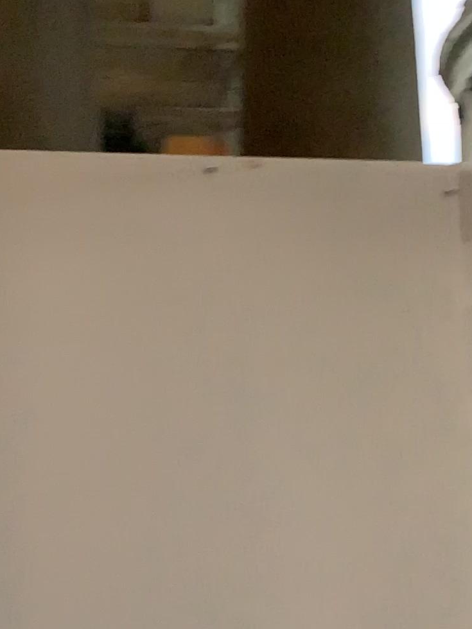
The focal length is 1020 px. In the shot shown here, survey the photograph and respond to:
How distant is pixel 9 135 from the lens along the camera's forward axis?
1.77 metres

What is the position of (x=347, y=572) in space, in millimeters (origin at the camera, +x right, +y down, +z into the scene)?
(177, 412, 1660)

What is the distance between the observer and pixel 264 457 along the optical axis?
5.45 ft

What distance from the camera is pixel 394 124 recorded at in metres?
1.91

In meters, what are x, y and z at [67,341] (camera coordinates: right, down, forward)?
(-0.27, 0.04, 1.63)

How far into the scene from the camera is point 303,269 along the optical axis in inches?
66.9

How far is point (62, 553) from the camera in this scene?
160 cm

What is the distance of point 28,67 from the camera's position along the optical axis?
1.82m

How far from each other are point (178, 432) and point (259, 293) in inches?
10.3

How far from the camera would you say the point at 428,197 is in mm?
1738

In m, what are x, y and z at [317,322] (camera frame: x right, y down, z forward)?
(0.14, 0.01, 1.69)

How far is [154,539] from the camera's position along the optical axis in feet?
5.32

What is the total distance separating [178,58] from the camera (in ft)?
16.0
